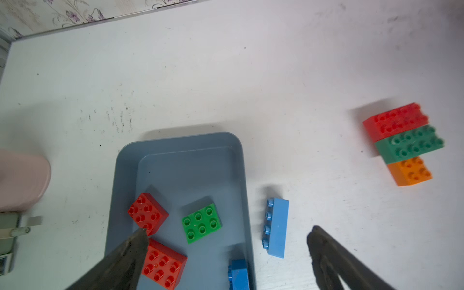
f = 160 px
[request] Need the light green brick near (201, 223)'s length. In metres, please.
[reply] 0.049 metres
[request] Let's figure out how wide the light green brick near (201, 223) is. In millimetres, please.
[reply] 32 millimetres
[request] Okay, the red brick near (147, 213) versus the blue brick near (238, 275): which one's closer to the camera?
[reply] The blue brick
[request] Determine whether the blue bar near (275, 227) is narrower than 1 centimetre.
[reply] No
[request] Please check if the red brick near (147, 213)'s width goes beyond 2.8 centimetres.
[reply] Yes
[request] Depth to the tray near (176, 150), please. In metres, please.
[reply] 0.275 metres
